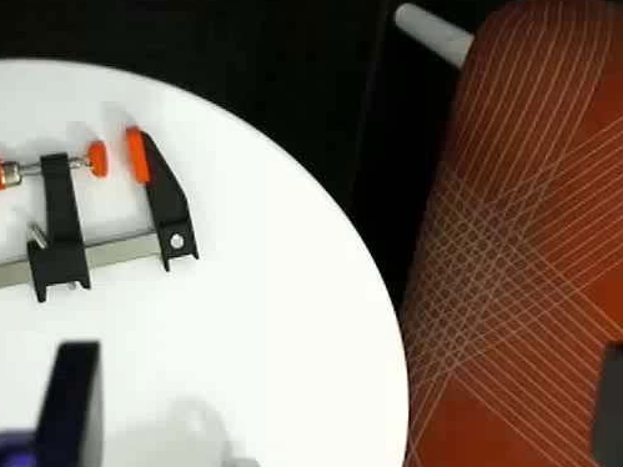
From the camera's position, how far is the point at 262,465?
751 mm

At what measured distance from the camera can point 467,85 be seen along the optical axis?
3.750ft

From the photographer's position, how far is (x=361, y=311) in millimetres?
739

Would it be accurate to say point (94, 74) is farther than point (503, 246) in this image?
No

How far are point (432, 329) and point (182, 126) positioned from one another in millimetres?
567

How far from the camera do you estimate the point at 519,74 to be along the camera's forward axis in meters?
1.098

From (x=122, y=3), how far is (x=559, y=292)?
0.707m

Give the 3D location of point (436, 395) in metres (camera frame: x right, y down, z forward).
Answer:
(0.147, 0.195, 1.129)

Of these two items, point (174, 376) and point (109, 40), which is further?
point (109, 40)

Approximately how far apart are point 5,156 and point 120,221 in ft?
0.311

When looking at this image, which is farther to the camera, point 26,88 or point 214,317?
point 214,317

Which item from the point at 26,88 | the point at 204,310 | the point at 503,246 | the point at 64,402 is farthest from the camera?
the point at 503,246

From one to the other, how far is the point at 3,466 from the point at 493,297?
103.1cm

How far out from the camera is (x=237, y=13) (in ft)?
4.423

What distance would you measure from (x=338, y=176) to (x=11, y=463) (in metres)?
1.344

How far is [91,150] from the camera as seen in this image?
637 mm

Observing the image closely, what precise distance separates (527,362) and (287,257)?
1.703ft

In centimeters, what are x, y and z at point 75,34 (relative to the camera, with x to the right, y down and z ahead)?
(-33.8, -28.6, 129.2)

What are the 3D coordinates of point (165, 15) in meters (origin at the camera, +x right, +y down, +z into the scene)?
(-0.212, -0.315, 1.320)

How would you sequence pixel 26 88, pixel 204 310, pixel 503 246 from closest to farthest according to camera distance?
pixel 26 88, pixel 204 310, pixel 503 246

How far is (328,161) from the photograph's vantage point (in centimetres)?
143.6

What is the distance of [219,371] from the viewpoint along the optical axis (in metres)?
0.717

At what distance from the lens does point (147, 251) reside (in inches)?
26.16
